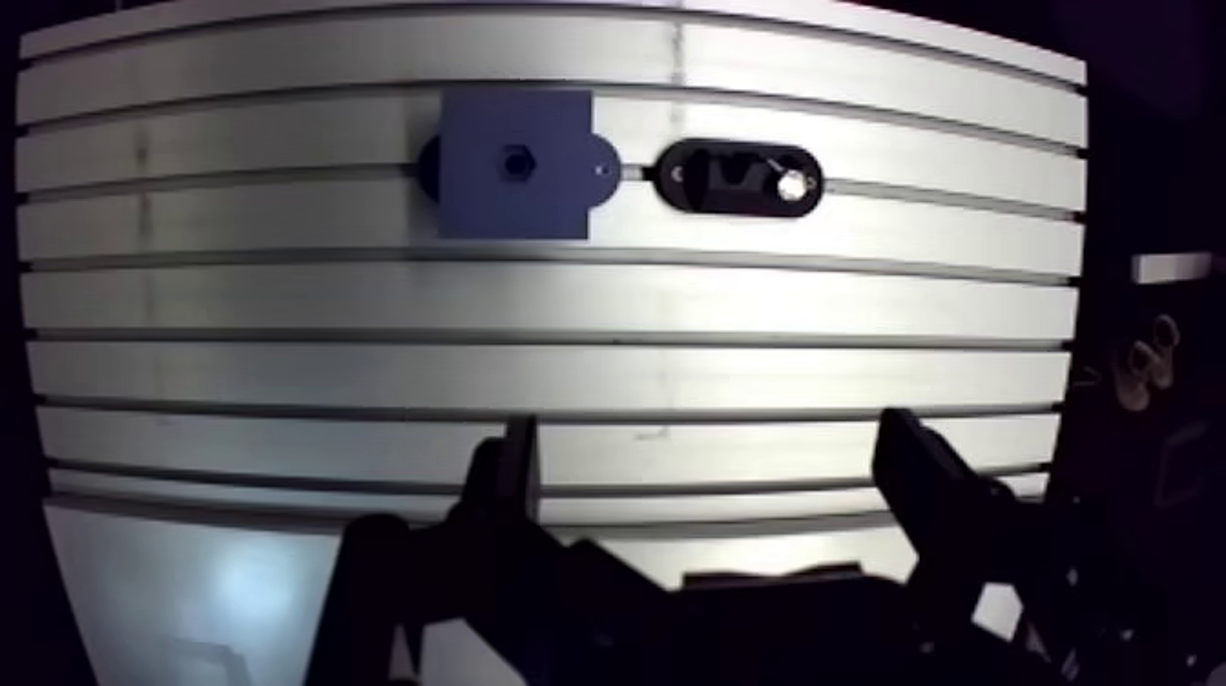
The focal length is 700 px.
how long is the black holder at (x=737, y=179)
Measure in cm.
11.0
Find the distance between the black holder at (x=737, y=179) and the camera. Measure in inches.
14.8
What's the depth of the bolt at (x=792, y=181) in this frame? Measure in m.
0.360
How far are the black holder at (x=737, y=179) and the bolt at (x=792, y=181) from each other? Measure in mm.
31
